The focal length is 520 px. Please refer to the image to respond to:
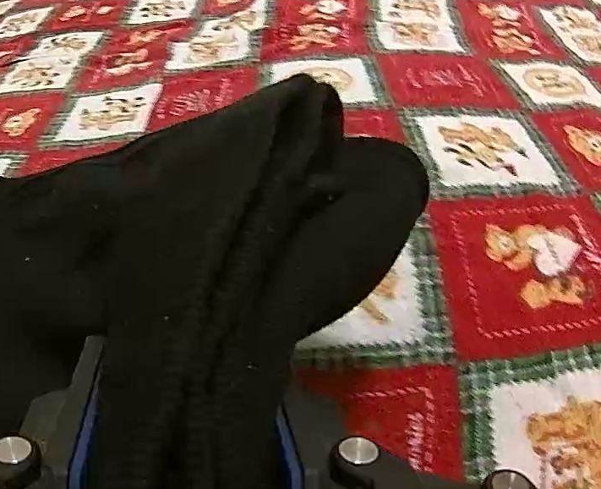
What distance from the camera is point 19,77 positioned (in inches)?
17.38

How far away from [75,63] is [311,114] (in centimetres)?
41.4

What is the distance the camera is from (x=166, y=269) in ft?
0.356

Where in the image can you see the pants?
[89, 258]

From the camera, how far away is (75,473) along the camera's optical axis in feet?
0.225

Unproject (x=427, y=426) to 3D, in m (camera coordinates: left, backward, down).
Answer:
(-0.048, -0.176, 0.065)

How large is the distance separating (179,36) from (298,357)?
0.396m

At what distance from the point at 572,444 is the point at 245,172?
0.149m

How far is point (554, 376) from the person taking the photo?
184 millimetres

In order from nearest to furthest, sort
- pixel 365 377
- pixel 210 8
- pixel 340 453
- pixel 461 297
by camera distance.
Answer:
pixel 340 453, pixel 365 377, pixel 461 297, pixel 210 8

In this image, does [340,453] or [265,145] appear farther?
[265,145]

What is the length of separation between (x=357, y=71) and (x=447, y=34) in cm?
12.9

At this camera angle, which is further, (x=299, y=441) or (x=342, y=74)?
(x=342, y=74)

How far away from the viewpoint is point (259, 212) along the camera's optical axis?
0.384ft

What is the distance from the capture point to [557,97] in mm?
347

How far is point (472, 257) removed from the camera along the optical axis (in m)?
0.233

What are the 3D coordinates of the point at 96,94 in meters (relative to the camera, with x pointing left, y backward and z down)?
(0.172, -0.409, -0.130)

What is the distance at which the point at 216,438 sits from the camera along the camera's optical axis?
3.48 inches
